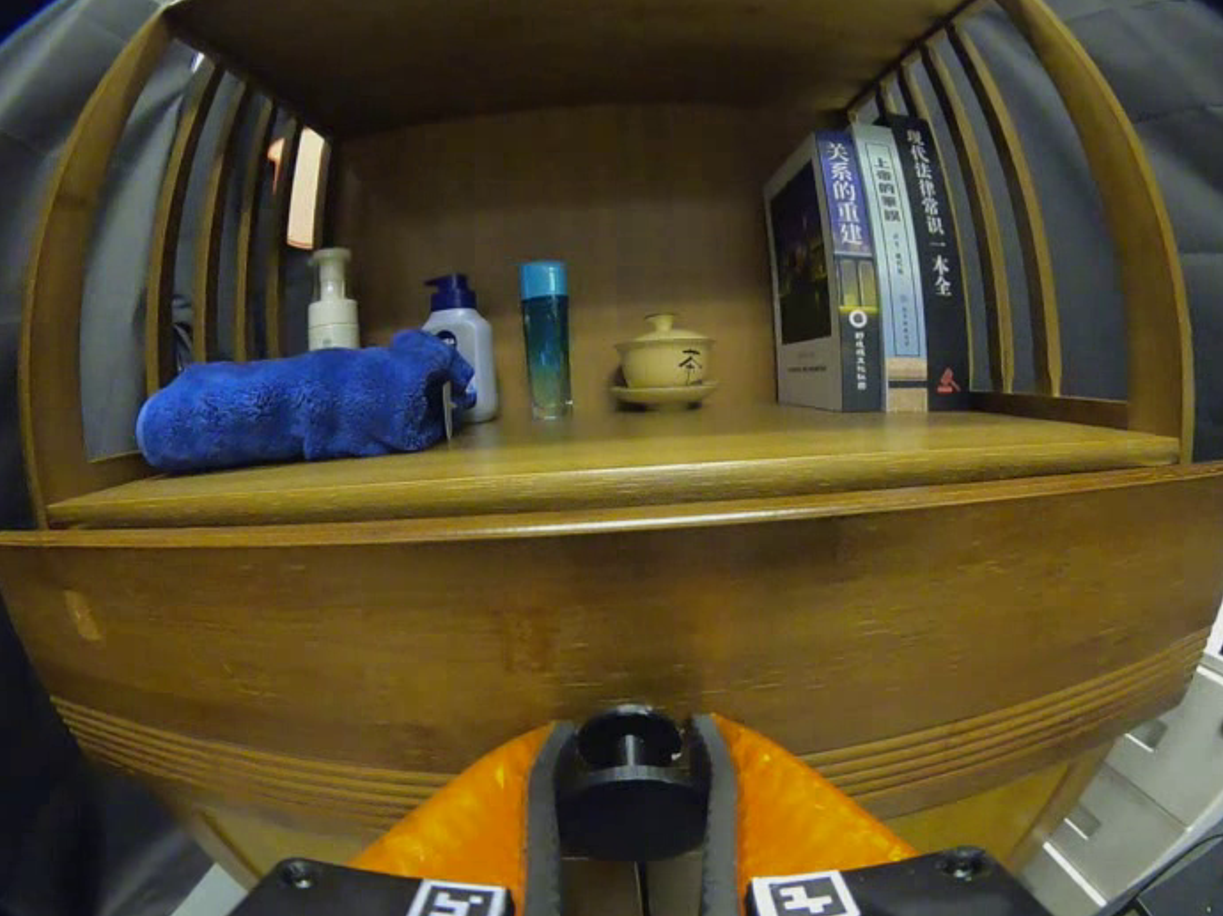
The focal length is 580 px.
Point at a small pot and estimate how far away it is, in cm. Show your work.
Location: (667, 357)
Endpoints: (619, 350), (711, 350)
Size in the image = 711 - 619 = 92 px
Physical size: about 7.3 cm
Distance from the camera = focal length * physical size / size in the image = 580 * 7.3 / 92 = 46.0 cm
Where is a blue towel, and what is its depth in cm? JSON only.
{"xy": [321, 404], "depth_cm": 23.6}
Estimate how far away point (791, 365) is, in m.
0.471
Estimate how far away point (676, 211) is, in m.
0.481
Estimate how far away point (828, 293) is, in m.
0.367
